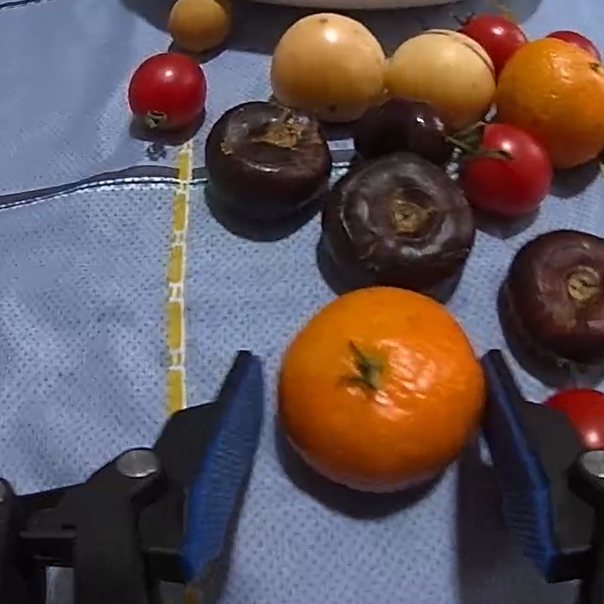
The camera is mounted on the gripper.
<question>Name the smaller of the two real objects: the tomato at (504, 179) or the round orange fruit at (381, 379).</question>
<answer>The tomato</answer>
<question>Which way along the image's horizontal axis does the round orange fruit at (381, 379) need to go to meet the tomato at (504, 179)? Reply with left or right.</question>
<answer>Right</answer>
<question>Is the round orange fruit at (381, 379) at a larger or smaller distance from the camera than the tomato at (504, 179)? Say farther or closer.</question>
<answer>Closer</answer>
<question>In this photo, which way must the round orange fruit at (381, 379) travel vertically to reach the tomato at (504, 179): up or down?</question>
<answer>Up</answer>
